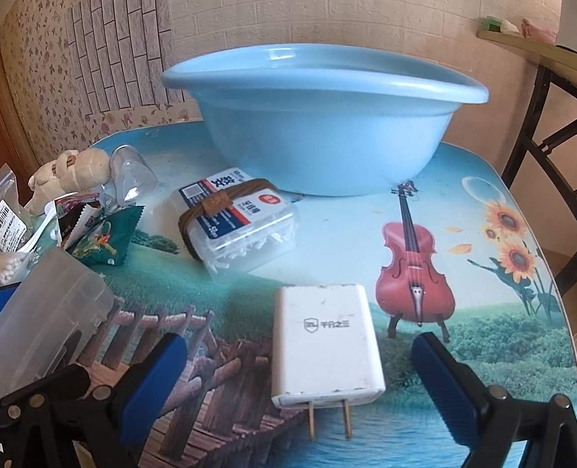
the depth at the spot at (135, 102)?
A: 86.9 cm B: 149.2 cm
A: 86.9 cm
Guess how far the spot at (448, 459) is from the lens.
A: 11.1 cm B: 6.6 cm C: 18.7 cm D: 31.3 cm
B: 6.6 cm
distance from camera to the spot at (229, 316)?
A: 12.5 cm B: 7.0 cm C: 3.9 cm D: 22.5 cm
A: 12.5 cm
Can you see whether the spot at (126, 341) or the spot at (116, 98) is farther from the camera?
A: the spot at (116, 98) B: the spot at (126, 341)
A: the spot at (116, 98)
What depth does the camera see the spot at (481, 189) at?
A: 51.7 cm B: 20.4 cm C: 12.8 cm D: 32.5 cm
B: 20.4 cm
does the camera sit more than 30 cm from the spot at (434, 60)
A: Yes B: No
A: Yes
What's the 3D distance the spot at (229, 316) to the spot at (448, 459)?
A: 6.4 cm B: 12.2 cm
B: 12.2 cm
